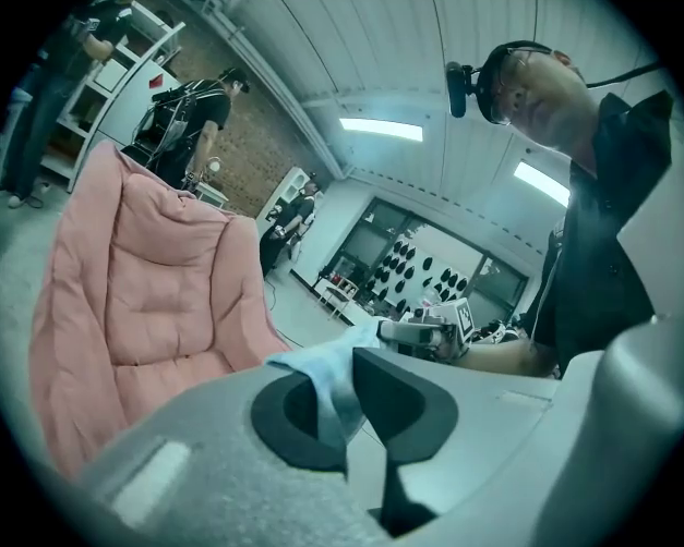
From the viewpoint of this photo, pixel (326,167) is 11.1 ft away.
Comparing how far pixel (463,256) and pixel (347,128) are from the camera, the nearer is pixel (347,128).
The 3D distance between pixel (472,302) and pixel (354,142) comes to 11.8 ft.
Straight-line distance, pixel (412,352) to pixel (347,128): 8.8 ft.
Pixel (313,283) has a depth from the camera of 11.0 ft.
